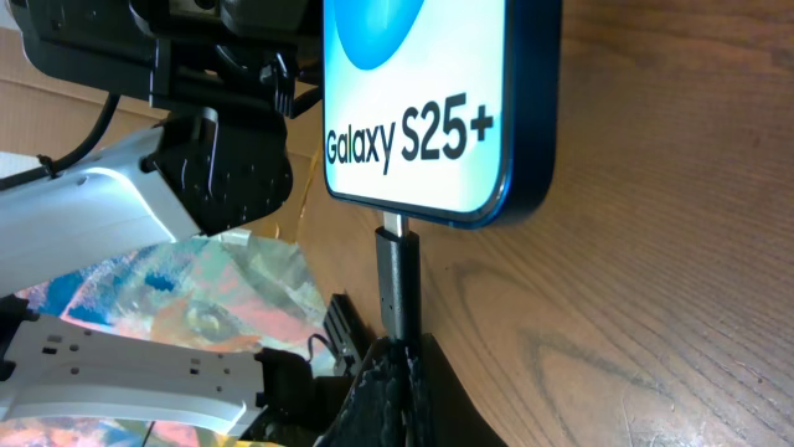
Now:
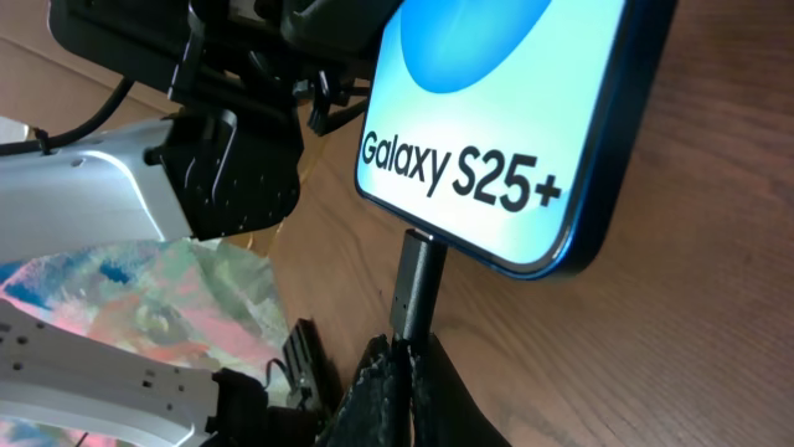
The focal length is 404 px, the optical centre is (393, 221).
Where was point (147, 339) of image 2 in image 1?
[202, 338]
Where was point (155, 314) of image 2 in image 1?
[205, 315]
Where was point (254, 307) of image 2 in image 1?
[295, 292]
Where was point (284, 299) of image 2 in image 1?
[319, 280]
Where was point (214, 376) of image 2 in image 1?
[256, 357]
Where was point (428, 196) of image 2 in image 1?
moved
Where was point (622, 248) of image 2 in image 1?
[626, 160]
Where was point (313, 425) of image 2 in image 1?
hidden
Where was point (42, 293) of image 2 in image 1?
[101, 311]
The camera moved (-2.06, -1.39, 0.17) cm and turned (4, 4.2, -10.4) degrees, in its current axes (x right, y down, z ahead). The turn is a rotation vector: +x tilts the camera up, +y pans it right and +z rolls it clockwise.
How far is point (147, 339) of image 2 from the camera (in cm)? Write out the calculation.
In image 1: (202, 338)
Lens distortion: small
Corrected for the turn = (202, 338) rotated by (-4, -4.2, 10.4) degrees = (138, 333)
Shift in x = 138 - 147 = -9 px, too small to triangulate
Estimated depth ≈ 94.5 cm
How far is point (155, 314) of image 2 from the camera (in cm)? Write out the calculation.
In image 1: (205, 315)
Lens distortion: small
Corrected for the turn = (205, 315) rotated by (-4, -4.2, 10.4) degrees = (147, 309)
Shift in x = 147 - 155 = -8 px, too small to triangulate
Estimated depth ≈ 93.1 cm
